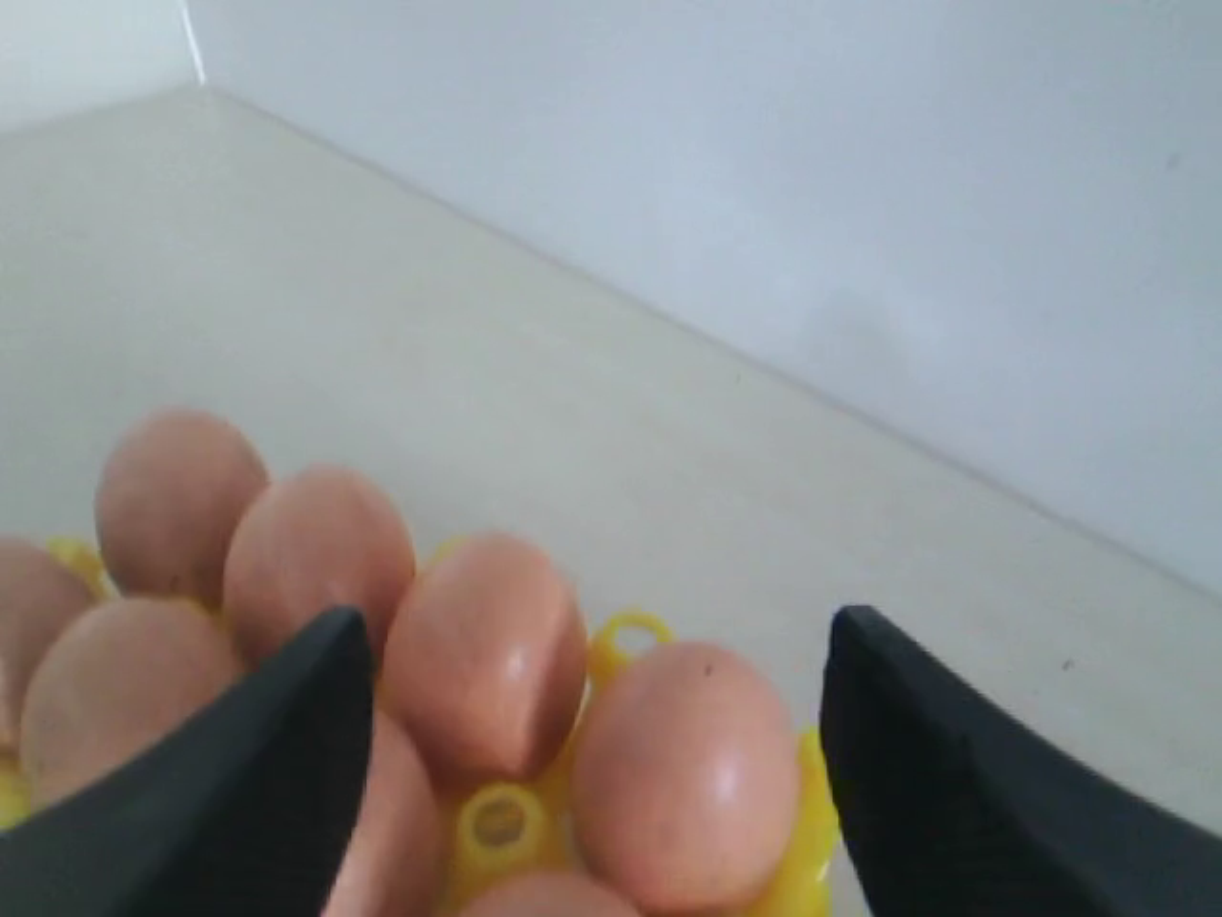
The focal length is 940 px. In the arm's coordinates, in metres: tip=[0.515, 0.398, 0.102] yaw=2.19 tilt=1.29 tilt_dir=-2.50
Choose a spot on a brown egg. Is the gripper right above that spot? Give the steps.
Brown egg: at (684, 763)
Spot straight below the gripper: (619, 908)
Error right in the image ≈ 0.012 m
Error up in the image ≈ 0.018 m
Image right, in the arm's axes = (cos(yaw), sin(yaw)) = (cos(2.19), sin(2.19)) = (-0.580, 0.814)
Image up, in the arm's axes = (-sin(yaw), cos(yaw)) = (-0.814, -0.580)
Move = error right * image right + error up * image up = 0.012 * (-0.580, 0.814) + 0.018 * (-0.814, -0.580) = (-0.022, -0.001) m
New position = tip + move = (0.515, 0.398) + (-0.022, -0.001) = (0.493, 0.397) m
Distance to move = sqrt((-0.022)^2 + (-0.001)^2) = 0.022 m
Lined up (within 0.02 m)? 0.022 >= 0.02, so no
